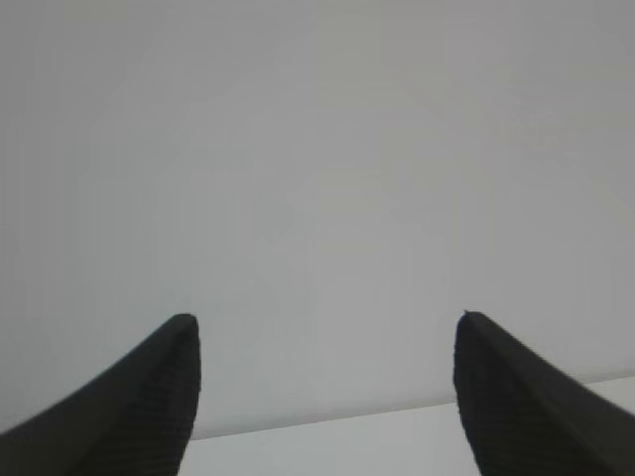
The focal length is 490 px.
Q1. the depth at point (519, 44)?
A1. About 60.8 centimetres.

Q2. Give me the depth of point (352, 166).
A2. About 62.3 centimetres.

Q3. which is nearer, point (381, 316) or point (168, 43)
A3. Point (168, 43).

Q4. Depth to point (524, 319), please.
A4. About 73.6 centimetres.

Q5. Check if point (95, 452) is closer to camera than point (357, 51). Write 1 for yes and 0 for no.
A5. 1

